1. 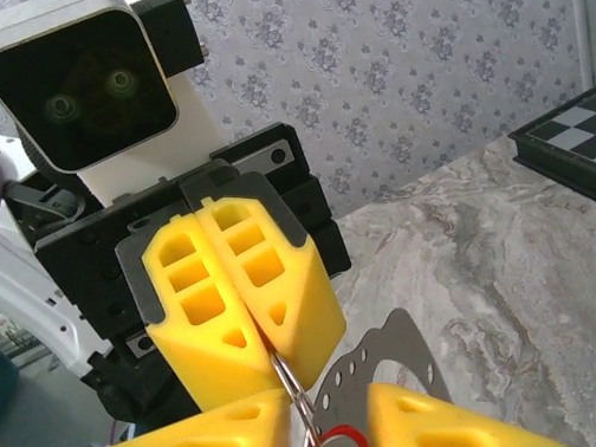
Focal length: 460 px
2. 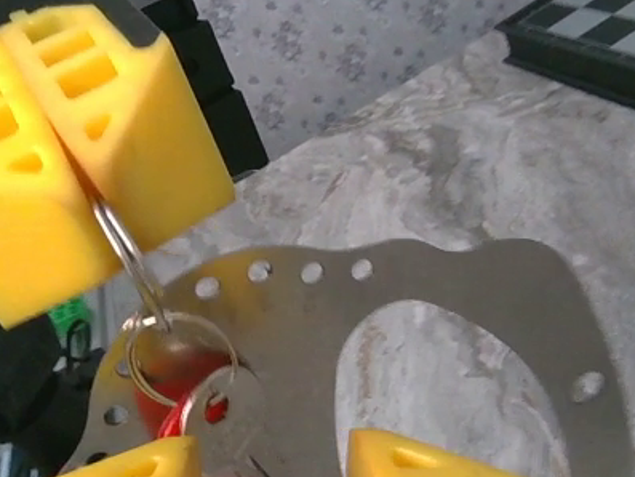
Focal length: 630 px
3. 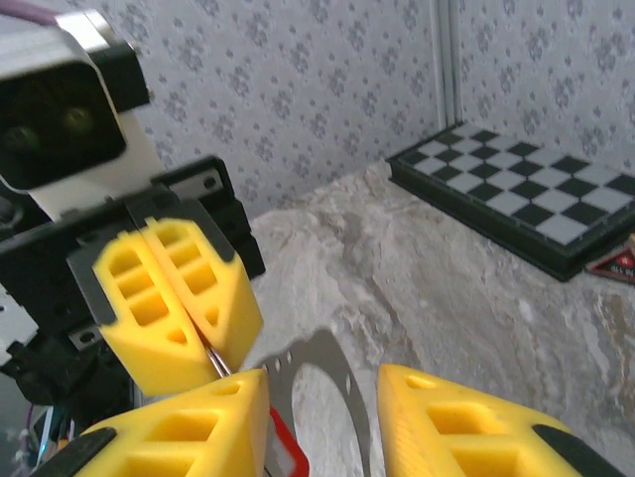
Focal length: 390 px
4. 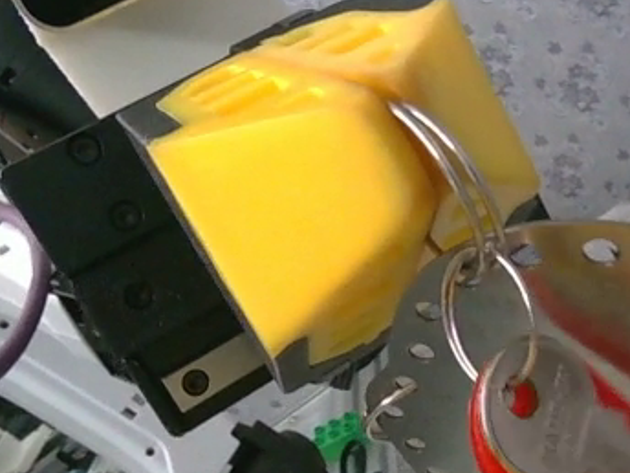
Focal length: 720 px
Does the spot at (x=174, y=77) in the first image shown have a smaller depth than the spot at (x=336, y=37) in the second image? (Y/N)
Y
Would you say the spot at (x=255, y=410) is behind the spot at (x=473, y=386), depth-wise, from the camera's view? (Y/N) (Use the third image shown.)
N
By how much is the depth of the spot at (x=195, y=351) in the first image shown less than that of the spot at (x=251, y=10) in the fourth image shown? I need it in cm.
5.3 cm
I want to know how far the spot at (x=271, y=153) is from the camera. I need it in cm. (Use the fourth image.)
9.0 cm
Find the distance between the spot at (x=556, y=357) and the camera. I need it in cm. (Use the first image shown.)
39.4 cm
